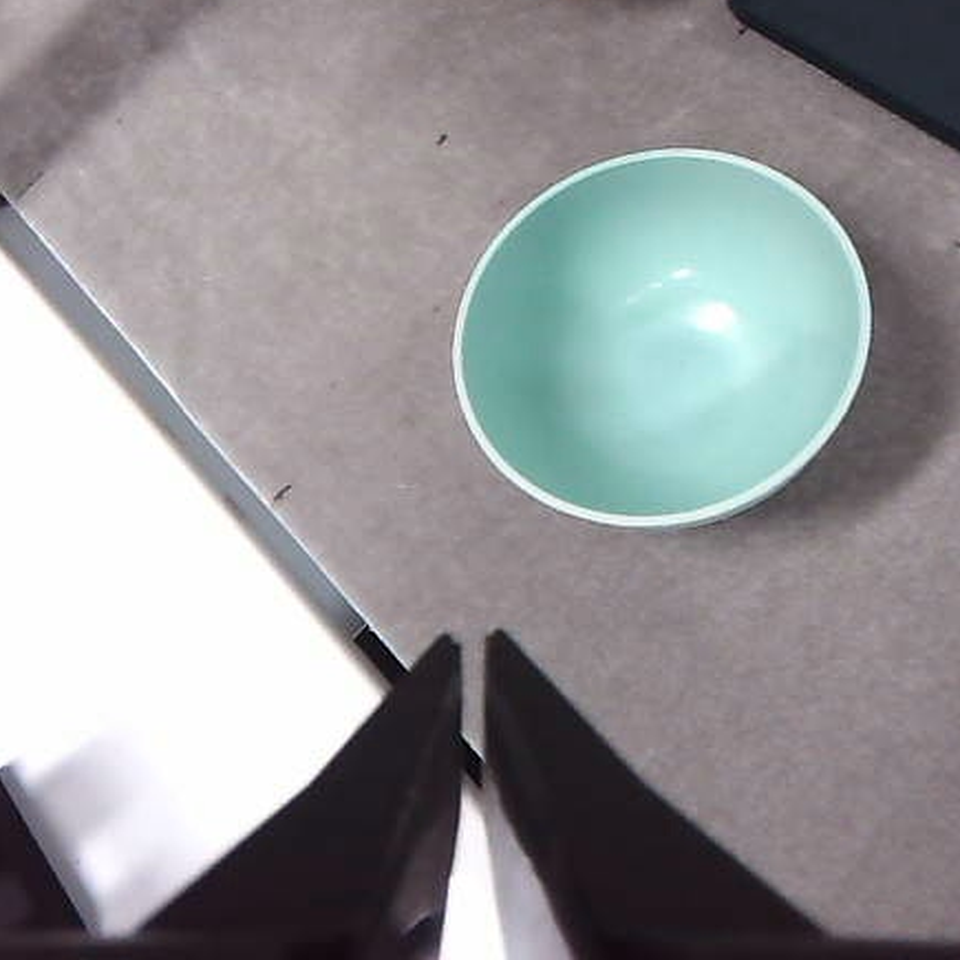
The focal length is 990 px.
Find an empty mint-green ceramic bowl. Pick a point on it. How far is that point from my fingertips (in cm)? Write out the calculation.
Where the fingertips would meet: at (476, 666), depth ≈ 12.3 cm
Empty mint-green ceramic bowl: at (667, 336), depth ≈ 34.4 cm
Ahead = object depth - fingertip depth = 34.4 - 12.3 = 22.1 cm
Right of the fingertips ≈ 6.8 cm
Down from the fingertips ≈ -6.1 cm
Total distance = √(ahead² + right² + down²) = √(22.1² + 6.8² + (-6.1)²) = 23.9 cm
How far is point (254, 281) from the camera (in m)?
0.414
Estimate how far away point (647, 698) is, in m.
0.308
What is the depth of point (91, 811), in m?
0.357
